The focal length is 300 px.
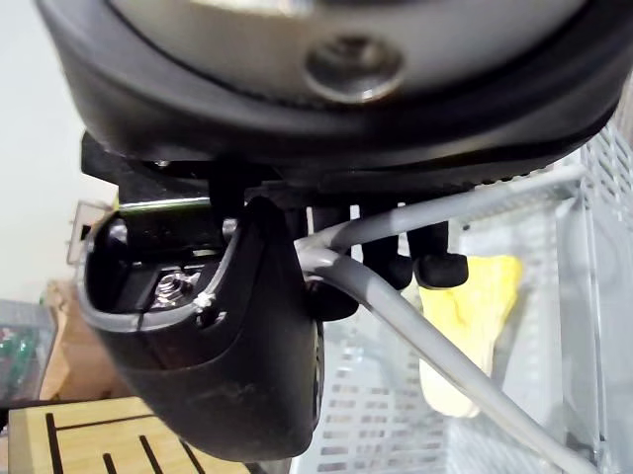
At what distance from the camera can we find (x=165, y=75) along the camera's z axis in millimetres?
43

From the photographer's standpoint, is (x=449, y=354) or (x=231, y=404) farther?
(x=449, y=354)

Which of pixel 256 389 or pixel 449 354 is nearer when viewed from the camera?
pixel 256 389

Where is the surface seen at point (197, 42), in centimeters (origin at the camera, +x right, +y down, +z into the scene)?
(-1.7, -2.7, 4.0)

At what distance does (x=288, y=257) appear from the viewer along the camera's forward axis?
75mm

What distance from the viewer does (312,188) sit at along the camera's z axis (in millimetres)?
74

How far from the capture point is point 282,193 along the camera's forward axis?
0.270ft

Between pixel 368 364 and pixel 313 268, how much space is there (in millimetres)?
259

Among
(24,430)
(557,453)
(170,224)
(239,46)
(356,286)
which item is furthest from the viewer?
(24,430)

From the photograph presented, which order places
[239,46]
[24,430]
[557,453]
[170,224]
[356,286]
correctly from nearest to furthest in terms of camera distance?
[239,46] → [170,224] → [356,286] → [557,453] → [24,430]

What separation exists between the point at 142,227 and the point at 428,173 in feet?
0.20

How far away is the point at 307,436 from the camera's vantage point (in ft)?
0.30

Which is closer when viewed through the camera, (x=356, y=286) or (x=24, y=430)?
(x=356, y=286)

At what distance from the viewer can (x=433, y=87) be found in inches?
1.84

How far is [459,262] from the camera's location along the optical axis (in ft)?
0.41

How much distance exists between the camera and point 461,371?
0.11 meters

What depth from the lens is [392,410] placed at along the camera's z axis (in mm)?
326

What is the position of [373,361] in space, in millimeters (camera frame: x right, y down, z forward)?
(52, 126, 320)

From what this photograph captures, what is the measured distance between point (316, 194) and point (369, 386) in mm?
288

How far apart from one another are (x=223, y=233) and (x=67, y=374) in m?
1.01

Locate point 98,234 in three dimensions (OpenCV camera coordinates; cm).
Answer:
(-4.8, -0.2, 6.3)
